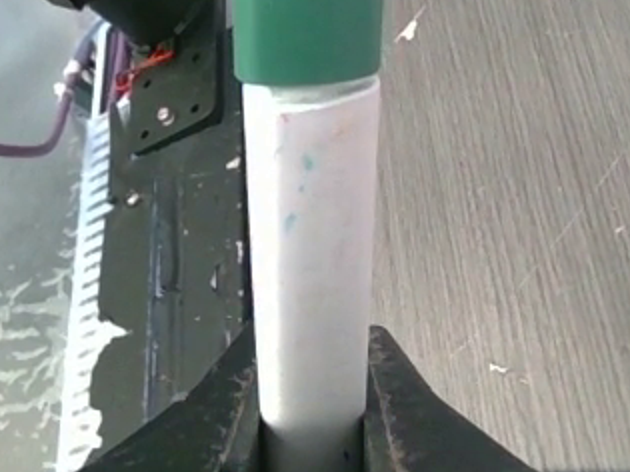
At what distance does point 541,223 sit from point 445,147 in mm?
66

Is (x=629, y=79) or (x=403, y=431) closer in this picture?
(x=403, y=431)

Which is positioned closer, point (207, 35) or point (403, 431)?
point (403, 431)

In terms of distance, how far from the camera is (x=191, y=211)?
0.484m

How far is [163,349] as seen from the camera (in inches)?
17.78

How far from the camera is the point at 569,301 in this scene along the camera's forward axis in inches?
13.14

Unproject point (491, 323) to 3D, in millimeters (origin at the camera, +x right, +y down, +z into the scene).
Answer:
(71, 35, 350)

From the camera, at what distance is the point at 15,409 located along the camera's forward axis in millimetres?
501

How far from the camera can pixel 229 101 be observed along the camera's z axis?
50.4cm

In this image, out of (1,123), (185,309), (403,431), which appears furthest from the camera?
(1,123)

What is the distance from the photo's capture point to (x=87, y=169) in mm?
557

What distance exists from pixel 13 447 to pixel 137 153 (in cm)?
18.4

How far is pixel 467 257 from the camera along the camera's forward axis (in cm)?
36.9

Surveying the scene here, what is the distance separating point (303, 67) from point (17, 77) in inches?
25.48

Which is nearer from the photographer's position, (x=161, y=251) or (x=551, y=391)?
(x=551, y=391)

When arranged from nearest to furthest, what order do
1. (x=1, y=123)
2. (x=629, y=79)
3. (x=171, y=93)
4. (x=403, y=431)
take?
(x=403, y=431) → (x=629, y=79) → (x=171, y=93) → (x=1, y=123)

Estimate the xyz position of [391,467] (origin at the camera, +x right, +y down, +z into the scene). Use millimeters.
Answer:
(8, 23, 85)

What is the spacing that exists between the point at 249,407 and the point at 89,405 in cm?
38.5

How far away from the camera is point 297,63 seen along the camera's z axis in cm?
7.1

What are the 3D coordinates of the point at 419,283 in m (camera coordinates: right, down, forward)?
(0.046, 0.021, 0.379)

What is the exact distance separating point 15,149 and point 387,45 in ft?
0.911

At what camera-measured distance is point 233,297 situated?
439 millimetres

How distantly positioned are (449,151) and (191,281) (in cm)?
15.5
